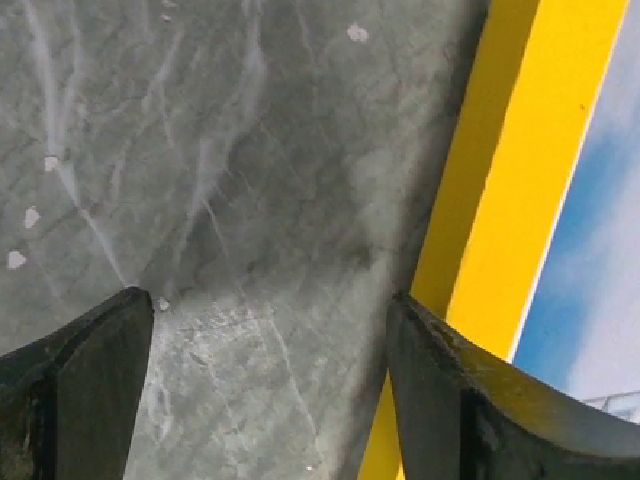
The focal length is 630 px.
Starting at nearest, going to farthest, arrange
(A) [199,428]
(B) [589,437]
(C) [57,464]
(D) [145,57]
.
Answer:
(B) [589,437] → (C) [57,464] → (D) [145,57] → (A) [199,428]

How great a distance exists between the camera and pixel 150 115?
136 mm

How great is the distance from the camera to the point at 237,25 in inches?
5.29

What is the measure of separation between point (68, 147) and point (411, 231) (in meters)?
0.086

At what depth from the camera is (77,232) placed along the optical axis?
0.461 feet

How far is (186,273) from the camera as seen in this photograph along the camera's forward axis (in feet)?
0.497

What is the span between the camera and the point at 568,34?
13.1 cm

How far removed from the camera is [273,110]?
5.64 inches

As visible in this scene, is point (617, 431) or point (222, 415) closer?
point (617, 431)

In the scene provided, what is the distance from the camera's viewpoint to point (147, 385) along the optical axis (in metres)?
0.159

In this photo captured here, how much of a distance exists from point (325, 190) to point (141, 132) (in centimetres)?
4.6

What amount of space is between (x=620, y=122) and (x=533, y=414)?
0.111 m

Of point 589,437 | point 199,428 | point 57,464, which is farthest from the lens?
point 199,428

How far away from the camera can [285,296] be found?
0.162 m

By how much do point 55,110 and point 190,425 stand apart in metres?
0.089

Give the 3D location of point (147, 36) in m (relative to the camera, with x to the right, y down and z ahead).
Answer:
(-0.037, -0.043, 0.130)

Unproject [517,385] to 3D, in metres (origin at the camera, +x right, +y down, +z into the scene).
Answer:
(0.028, 0.021, 0.091)

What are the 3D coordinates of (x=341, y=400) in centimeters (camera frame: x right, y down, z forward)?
(0.6, 4.5, 17.8)

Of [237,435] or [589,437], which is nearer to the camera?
[589,437]

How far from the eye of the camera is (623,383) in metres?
0.198

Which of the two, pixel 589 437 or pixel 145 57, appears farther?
pixel 145 57

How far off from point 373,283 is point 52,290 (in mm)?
80

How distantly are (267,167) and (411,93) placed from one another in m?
0.039
